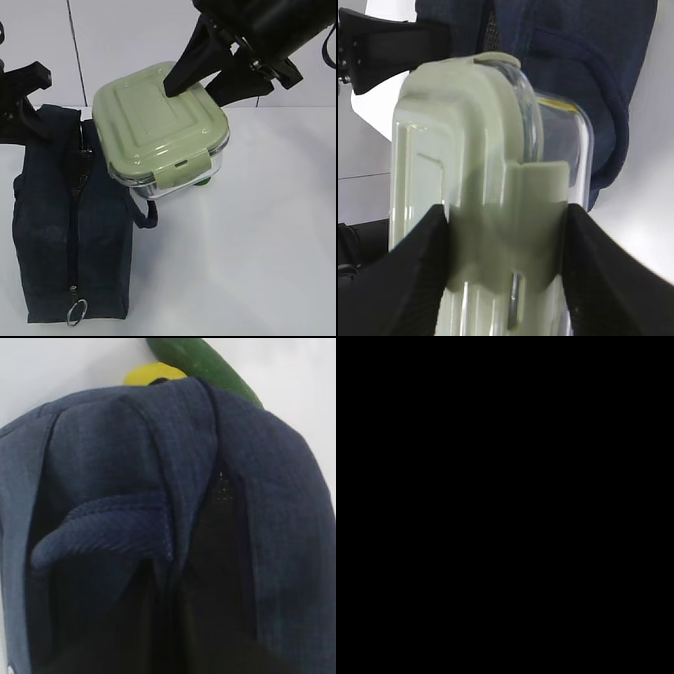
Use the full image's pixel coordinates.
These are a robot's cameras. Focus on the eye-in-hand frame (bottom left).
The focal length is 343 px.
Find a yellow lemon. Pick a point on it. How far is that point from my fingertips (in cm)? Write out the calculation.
Where the fingertips would meet: pixel (165, 585), depth ≈ 12.0 cm
Yellow lemon: pixel (154, 373), depth ≈ 30.4 cm
Ahead = object depth - fingertip depth = 30.4 - 12.0 = 18.4 cm
Right of the fingertips ≈ -0.6 cm
Down from the fingertips ≈ -13.9 cm
Total distance = √(ahead² + right² + down²) = √(18.4² + (-0.6)² + (-13.9)²) = 23.1 cm
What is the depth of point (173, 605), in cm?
9.2
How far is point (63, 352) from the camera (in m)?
0.276
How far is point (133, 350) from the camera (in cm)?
30.6
